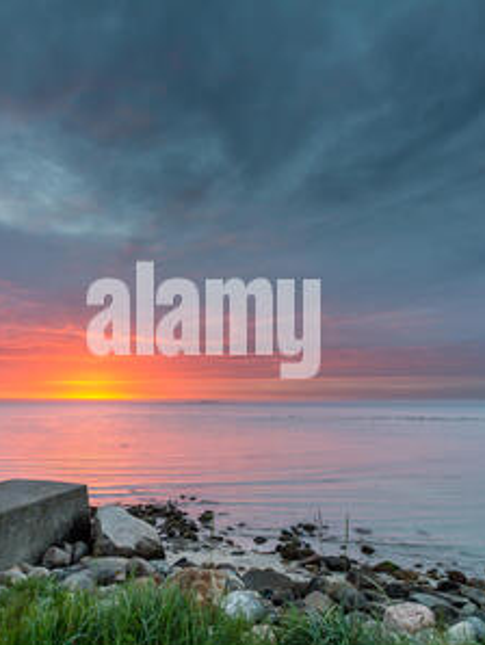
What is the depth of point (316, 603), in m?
5.279
